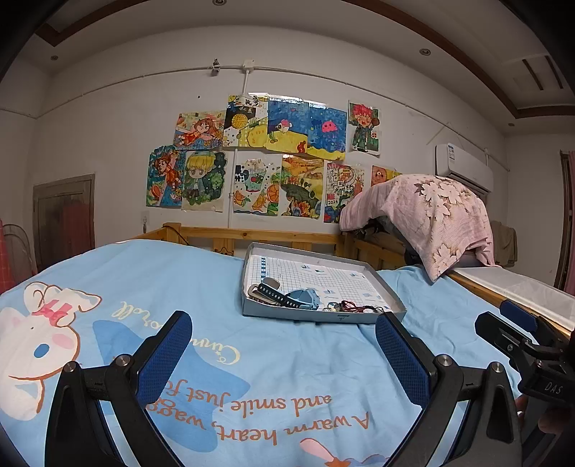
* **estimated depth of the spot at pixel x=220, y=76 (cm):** 103
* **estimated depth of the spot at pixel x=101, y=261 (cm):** 34
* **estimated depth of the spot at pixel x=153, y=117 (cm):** 102
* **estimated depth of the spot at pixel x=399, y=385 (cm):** 23
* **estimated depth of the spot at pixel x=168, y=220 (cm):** 119
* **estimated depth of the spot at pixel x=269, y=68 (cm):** 106
